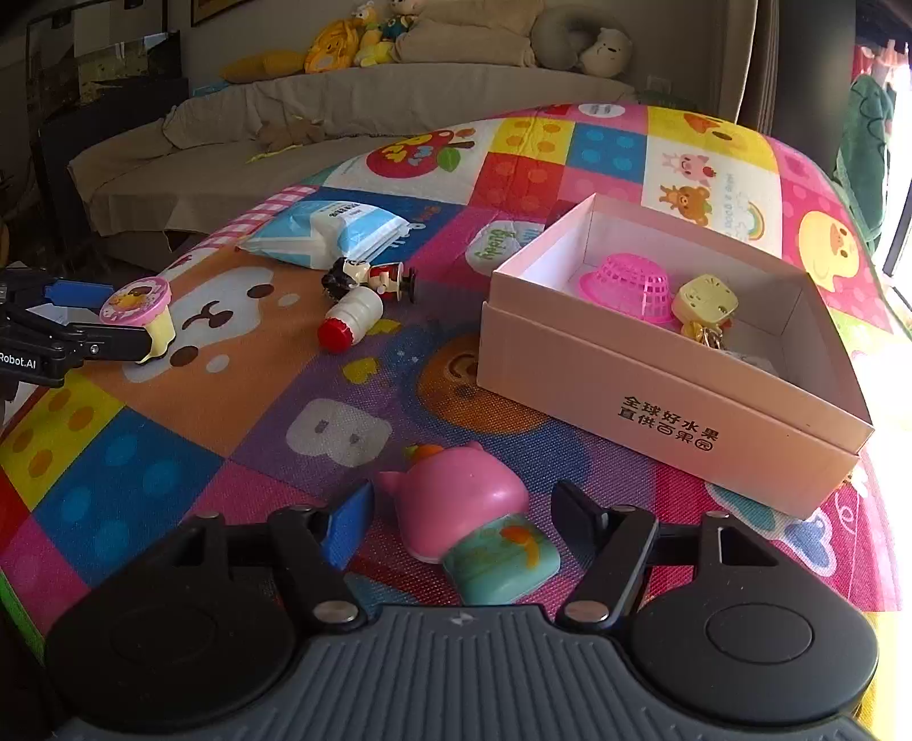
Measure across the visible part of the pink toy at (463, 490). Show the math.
Real size ~ 3.9 cm
Opposite edges: (398, 522), (509, 469)
Apparent size = sqrt((509 - 398)**2 + (522 - 469)**2) = 123 px
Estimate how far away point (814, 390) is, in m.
0.194
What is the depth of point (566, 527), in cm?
11.1
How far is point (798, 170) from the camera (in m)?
0.408
